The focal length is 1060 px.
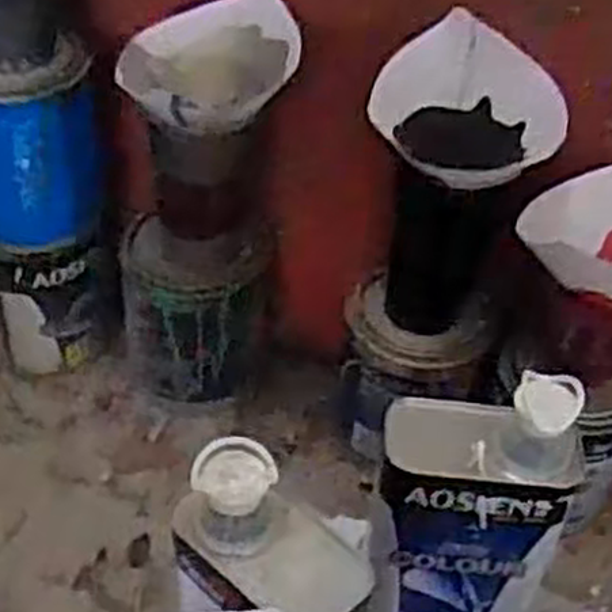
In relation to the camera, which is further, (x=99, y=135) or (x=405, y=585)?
(x=99, y=135)

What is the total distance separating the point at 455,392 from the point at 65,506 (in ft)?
0.97

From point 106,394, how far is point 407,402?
0.33m

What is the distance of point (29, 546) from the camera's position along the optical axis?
742 mm

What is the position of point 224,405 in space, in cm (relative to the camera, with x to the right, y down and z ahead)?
(-6.5, 8.0, 84.4)

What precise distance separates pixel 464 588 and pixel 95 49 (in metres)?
0.44

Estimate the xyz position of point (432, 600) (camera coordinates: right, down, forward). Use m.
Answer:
(0.081, 0.190, 0.670)

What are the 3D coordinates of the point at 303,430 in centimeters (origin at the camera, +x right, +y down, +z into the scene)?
(-0.2, 10.1, 84.8)

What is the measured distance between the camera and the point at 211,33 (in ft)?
2.32

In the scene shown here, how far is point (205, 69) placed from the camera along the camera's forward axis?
712 millimetres

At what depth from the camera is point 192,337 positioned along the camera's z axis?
31.48 inches

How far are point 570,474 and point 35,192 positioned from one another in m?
0.42

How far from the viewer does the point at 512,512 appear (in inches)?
23.78

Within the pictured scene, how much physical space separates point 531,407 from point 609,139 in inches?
7.88

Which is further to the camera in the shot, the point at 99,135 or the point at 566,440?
the point at 99,135

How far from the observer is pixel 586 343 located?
69.4cm

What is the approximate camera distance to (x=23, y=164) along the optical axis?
75.8 cm

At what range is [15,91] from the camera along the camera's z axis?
738 millimetres

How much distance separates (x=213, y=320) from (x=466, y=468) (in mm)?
267

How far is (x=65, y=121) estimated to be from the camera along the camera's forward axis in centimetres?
76.5
